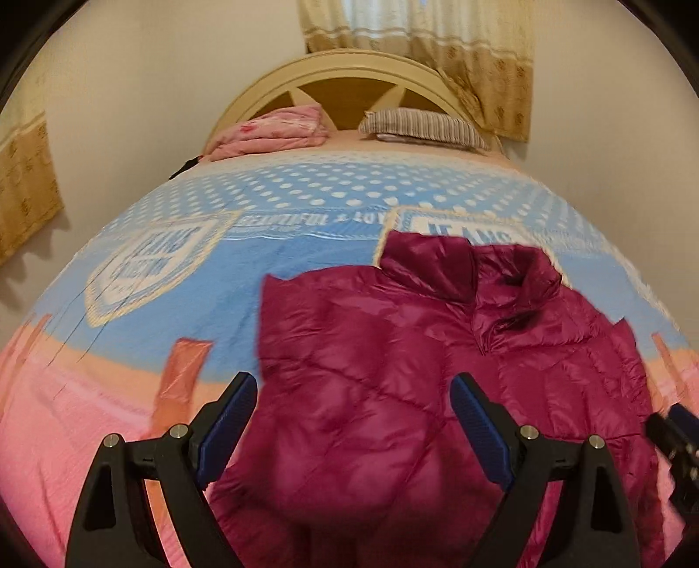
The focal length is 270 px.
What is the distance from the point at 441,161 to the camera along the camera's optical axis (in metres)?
0.840

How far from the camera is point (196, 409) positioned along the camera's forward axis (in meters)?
0.199

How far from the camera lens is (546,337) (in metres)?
0.221

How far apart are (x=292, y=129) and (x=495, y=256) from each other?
1097 millimetres

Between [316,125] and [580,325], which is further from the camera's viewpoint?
[316,125]

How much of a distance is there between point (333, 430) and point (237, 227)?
40.3cm

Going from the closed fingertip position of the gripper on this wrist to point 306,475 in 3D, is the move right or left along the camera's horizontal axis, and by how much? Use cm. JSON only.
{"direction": "left", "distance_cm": 2.7}

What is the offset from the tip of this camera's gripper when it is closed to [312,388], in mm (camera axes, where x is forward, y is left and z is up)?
(53, 27, -27)

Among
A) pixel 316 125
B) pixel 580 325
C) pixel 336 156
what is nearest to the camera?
pixel 580 325

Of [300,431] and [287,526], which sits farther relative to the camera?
[300,431]

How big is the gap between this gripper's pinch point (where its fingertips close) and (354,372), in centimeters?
6.9

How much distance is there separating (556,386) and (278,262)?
1.159 feet

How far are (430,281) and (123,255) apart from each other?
577 mm

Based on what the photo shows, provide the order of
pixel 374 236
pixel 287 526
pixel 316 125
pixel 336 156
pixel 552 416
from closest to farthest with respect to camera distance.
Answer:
pixel 287 526 → pixel 552 416 → pixel 374 236 → pixel 336 156 → pixel 316 125

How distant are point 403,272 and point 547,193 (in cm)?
83.7

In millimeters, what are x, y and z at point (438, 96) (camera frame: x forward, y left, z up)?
(1140, -494, 1154)

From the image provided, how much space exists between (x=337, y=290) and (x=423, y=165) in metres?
0.712

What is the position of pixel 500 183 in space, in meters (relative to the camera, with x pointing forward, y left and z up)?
(0.697, -0.471, 0.369)

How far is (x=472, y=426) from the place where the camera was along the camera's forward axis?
0.272 feet

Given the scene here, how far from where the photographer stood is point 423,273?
0.841ft

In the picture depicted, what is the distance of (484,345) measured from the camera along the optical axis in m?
0.232

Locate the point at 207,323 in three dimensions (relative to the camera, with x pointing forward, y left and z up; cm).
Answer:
(27.3, 16.3, -2.5)

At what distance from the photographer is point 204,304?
0.295 meters

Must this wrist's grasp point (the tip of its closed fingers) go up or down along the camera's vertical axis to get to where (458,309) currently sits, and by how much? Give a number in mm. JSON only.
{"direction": "up", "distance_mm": 27}

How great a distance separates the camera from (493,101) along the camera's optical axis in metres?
1.073

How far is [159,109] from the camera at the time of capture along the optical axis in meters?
1.191

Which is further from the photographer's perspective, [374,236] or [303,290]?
[374,236]
